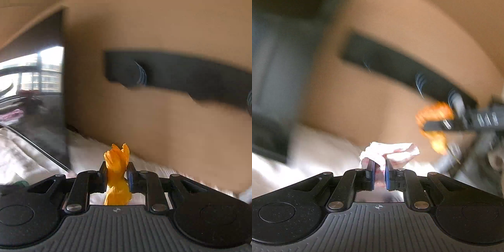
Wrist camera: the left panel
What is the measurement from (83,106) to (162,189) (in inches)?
16.43

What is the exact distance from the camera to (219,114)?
270 mm

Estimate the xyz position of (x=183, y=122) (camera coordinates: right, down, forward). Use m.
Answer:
(0.136, -0.010, 0.319)

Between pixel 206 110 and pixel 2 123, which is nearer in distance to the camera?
pixel 206 110

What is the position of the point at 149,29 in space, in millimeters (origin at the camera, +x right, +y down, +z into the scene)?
(55, -217, 268)

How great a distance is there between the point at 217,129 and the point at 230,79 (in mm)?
118

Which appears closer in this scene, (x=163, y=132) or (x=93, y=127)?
(x=163, y=132)

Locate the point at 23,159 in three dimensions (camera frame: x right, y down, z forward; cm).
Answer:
(-40.0, 12.7, 45.0)

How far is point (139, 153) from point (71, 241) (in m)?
0.386

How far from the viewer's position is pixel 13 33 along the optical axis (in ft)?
1.661

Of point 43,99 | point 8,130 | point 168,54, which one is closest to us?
point 168,54

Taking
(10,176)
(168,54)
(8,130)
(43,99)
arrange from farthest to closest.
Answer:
(8,130) > (10,176) > (43,99) > (168,54)

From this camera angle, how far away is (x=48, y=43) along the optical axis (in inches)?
10.62

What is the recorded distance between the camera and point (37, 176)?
0.396 meters

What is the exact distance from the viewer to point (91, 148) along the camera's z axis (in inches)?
17.05

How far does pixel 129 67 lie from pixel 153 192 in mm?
291

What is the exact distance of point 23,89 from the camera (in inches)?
15.00

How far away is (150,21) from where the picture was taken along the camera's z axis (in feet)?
0.847

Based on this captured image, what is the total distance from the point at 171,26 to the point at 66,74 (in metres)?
0.351

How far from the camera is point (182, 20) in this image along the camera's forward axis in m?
0.227

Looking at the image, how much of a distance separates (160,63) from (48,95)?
10.62 inches

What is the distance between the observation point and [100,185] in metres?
0.093
